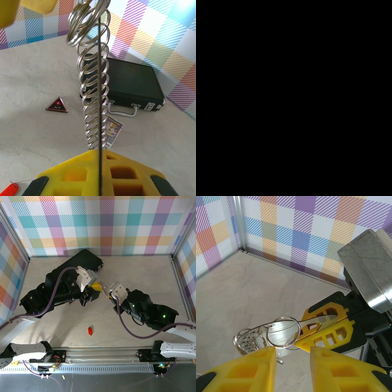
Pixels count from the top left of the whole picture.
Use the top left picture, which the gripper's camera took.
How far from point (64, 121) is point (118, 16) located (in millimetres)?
520

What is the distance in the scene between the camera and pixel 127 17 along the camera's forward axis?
0.678m

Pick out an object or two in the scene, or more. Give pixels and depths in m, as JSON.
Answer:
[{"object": "dark red triangle", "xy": [57, 105], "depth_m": 0.511}, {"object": "small card", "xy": [110, 126], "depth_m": 0.491}]

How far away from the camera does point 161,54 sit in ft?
2.106

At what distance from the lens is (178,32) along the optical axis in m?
0.569

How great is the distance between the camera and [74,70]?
0.652m

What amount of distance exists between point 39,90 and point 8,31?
0.335 metres

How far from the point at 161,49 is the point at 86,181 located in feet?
2.185

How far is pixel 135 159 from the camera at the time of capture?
0.458 meters

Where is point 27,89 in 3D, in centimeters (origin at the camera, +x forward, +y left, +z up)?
(53.3, 23.7, 3.0)

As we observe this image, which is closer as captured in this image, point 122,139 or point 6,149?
point 6,149

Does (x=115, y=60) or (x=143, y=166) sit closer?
(x=143, y=166)

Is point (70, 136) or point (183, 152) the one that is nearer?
point (70, 136)

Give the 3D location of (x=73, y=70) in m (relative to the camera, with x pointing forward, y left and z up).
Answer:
(0.648, 0.098, 0.110)

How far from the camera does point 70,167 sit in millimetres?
71

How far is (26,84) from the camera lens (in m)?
0.546

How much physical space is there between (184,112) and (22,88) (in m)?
0.638

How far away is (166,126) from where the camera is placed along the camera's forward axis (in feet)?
1.873
